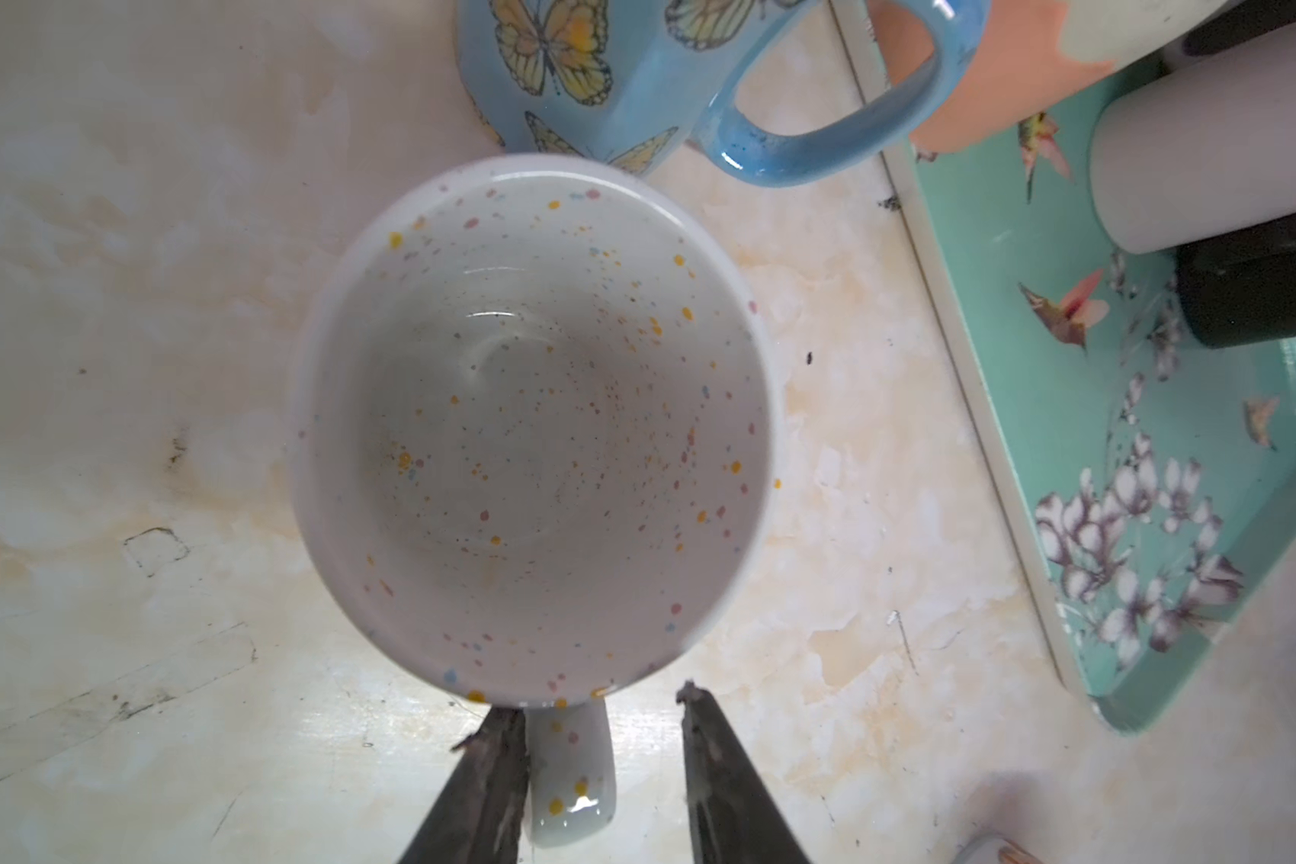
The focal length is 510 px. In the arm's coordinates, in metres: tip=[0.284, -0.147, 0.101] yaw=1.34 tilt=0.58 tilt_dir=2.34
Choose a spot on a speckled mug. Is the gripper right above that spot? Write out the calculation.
Speckled mug: pixel (537, 392)
Going straight down, the gripper lands at: (589, 721)
Offset right in the image ≈ 0.007 m, ignoring height (the point only appears left of the landing spot because of the viewpoint)
Offset up in the image ≈ 0.065 m
Image right, in the arm's axes = (cos(yaw), sin(yaw)) = (cos(1.34), sin(1.34)) = (0.229, 0.973)
Image up, in the arm's axes = (-sin(yaw), cos(yaw)) = (-0.973, 0.229)
Move = offset right × image right + offset up × image up = 0.007 × (0.229, 0.973) + 0.065 × (-0.973, 0.229) = (-0.062, 0.022) m
Goal = tip + move = (0.284, -0.147) + (-0.062, 0.022) = (0.222, -0.125) m
Distance to move = √((-0.062)² + 0.022²) = 0.066 m
Lined up (within 0.02 m)? 0.066 ≥ 0.02, so no
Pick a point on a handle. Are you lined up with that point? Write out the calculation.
Handle: pixel (761, 157)
Going straight down, the gripper lands at: (589, 721)
Offset right in the image ≈ 0.078 m
Offset up in the image ≈ 0.140 m
Image right, in the arm's axes = (cos(yaw), sin(yaw)) = (cos(1.34), sin(1.34)) = (0.229, 0.973)
Image up, in the arm's axes = (-sin(yaw), cos(yaw)) = (-0.973, 0.229)
Move = offset right × image right + offset up × image up = 0.078 × (0.229, 0.973) + 0.140 × (-0.973, 0.229) = (-0.118, 0.108) m
Goal = tip + move = (0.284, -0.147) + (-0.118, 0.108) = (0.166, -0.039) m
Distance to move = √((-0.118)² + 0.108²) = 0.160 m
Lined up (within 0.02 m)? 0.160 ≥ 0.02, so no
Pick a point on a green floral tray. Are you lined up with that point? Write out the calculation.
Green floral tray: pixel (1152, 443)
Going straight down, the gripper lands at: (589, 721)
Offset right in the image ≈ 0.378 m
Offset up in the image ≈ 0.048 m
Image right, in the arm's axes = (cos(yaw), sin(yaw)) = (cos(1.34), sin(1.34)) = (0.229, 0.973)
Image up, in the arm's axes = (-sin(yaw), cos(yaw)) = (-0.973, 0.229)
Move = offset right × image right + offset up × image up = 0.378 × (0.229, 0.973) + 0.048 × (-0.973, 0.229) = (0.040, 0.379) m
Goal = tip + move = (0.284, -0.147) + (0.040, 0.379) = (0.324, 0.232) m
Distance to move = √(0.040² + 0.379²) = 0.381 m
Lined up (within 0.02 m)? 0.381 ≥ 0.02, so no
